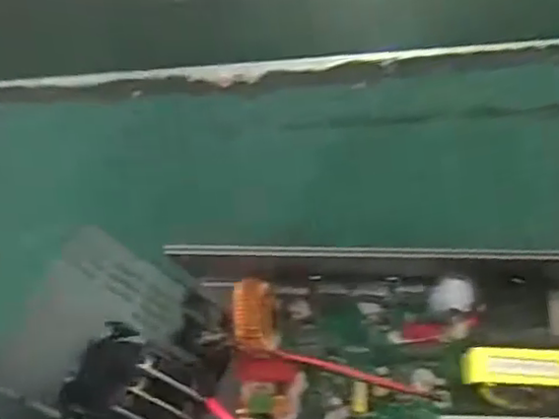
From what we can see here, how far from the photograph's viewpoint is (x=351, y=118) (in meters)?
0.35

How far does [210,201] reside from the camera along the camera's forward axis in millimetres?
358

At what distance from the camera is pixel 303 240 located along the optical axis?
356 millimetres

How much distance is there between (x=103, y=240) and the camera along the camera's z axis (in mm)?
352

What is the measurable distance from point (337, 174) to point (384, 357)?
10.5 cm

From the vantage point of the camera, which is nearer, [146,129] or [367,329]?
[367,329]

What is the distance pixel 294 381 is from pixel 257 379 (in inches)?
0.74

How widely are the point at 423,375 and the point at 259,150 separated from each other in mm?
150

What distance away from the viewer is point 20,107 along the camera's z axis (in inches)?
15.47

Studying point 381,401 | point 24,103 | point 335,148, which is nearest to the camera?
point 381,401

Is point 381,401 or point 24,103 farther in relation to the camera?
point 24,103

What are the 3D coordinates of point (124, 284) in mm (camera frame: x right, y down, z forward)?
(-77, 39, 332)

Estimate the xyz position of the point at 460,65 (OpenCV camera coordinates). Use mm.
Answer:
(104, -81, 362)

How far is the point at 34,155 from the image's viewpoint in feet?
1.25

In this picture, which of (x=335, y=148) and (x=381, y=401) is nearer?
(x=381, y=401)

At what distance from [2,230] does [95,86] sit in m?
0.10

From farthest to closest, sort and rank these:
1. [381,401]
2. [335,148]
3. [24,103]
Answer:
[24,103]
[335,148]
[381,401]

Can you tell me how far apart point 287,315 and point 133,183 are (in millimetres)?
115

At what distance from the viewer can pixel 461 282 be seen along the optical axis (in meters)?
0.26

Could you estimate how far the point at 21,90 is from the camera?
0.39 m

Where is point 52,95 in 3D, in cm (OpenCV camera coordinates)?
(-12.8, -6.4, 39.3)

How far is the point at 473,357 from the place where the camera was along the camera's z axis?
26.6 cm

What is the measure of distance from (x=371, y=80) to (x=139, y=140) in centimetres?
13.3
